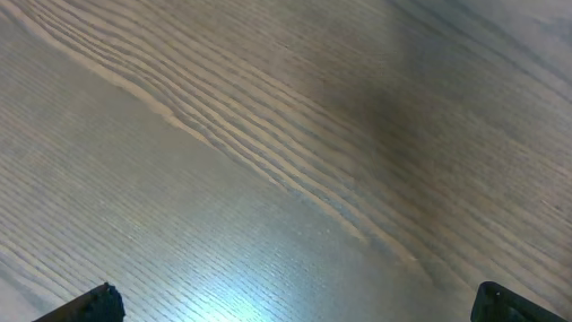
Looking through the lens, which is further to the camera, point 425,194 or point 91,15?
point 91,15

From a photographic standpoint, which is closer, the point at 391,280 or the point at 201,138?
the point at 391,280

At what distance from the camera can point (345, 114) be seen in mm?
319

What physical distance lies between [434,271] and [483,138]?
0.396 ft

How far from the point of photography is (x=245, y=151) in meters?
0.318

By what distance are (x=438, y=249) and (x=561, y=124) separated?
0.152 meters

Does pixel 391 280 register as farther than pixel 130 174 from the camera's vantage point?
No

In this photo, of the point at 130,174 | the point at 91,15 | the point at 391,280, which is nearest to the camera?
the point at 391,280

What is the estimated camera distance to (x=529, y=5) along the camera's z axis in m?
0.328

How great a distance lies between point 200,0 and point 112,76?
0.106m

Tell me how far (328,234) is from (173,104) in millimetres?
176

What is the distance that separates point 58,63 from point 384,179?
312 millimetres

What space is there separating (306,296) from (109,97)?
0.806ft

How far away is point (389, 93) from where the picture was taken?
321mm

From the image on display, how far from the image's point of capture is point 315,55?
32.9cm

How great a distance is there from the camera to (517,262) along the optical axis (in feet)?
0.965

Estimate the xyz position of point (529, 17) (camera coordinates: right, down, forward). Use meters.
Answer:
(0.217, -0.128, 0.326)

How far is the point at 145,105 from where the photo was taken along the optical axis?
0.329m

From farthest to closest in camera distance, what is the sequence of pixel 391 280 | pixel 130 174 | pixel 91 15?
pixel 91 15, pixel 130 174, pixel 391 280

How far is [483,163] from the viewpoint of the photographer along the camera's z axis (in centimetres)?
30.8

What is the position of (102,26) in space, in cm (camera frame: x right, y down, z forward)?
(-17.0, -12.4, 34.3)

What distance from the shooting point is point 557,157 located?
0.306 metres

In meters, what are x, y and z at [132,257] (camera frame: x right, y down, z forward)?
(-0.130, 0.082, 0.309)
